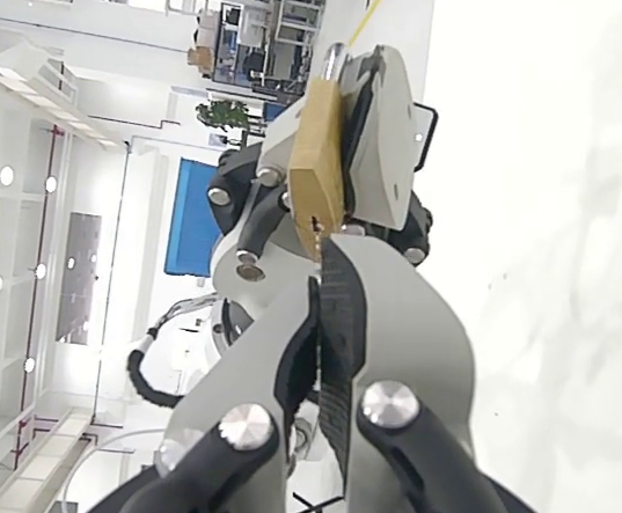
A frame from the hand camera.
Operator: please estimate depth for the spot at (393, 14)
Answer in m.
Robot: 3.685
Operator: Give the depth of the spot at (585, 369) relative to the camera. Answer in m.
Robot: 0.312
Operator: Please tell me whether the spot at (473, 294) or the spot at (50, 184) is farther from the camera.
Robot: spot at (50, 184)
